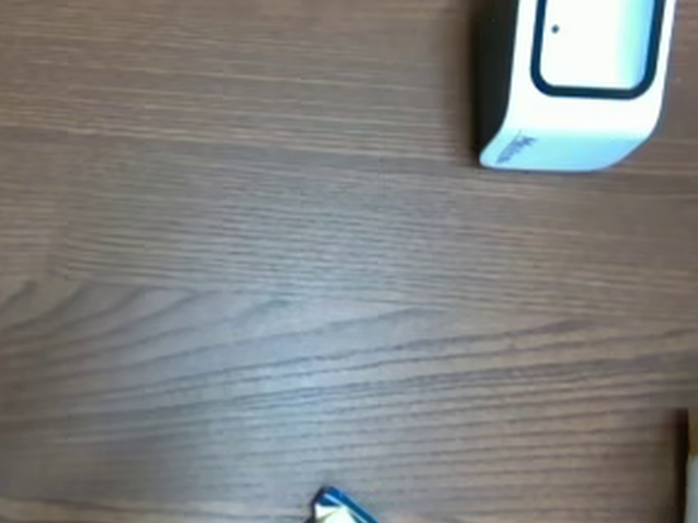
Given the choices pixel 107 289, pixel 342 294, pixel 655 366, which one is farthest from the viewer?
pixel 655 366

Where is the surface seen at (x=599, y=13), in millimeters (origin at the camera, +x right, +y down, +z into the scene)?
(131, -132, 452)

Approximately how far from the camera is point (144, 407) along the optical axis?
0.431 meters

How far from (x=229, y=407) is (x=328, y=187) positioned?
14.5 cm

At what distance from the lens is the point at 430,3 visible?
521 millimetres

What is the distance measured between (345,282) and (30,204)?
0.623 feet

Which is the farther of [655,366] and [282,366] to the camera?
[655,366]

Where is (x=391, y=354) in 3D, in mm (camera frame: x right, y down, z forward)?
(23, 56, 473)

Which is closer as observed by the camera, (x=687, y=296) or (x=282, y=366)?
(x=282, y=366)

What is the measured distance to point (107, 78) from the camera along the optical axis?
460 mm

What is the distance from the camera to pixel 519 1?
44.7 cm

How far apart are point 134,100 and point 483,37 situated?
21.7 cm

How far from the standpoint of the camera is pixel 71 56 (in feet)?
1.500

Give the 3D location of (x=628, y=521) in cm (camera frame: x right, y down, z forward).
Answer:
(16.5, 15.6, 49.1)

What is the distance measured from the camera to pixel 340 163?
487 millimetres

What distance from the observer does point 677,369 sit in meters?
0.517

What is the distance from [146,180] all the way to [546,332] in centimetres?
25.8

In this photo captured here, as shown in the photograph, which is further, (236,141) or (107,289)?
(236,141)

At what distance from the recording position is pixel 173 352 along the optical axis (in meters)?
0.441

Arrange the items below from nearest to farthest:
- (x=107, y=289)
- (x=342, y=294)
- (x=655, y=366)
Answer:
(x=107, y=289) → (x=342, y=294) → (x=655, y=366)

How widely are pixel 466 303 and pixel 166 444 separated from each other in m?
0.198

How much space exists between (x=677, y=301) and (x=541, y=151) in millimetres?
135

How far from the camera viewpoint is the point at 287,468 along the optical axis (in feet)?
1.461
